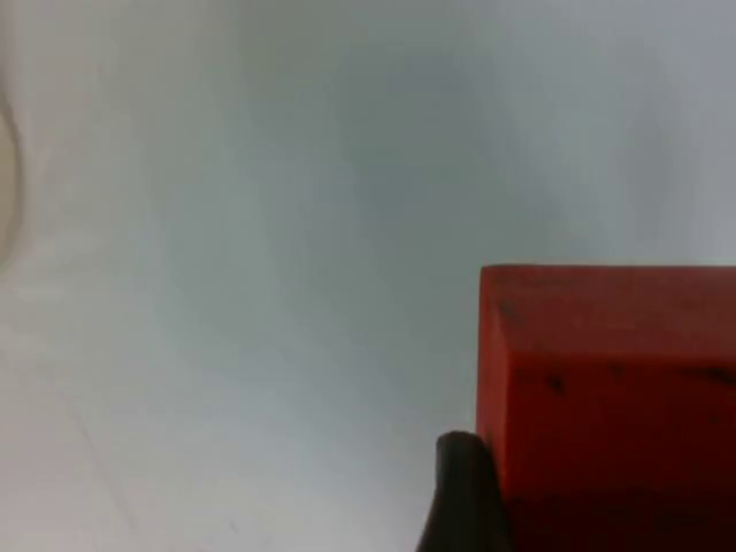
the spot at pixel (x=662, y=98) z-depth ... 234 mm
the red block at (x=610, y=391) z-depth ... 84 mm
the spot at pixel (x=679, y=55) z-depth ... 234 mm
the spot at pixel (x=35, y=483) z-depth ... 240 mm
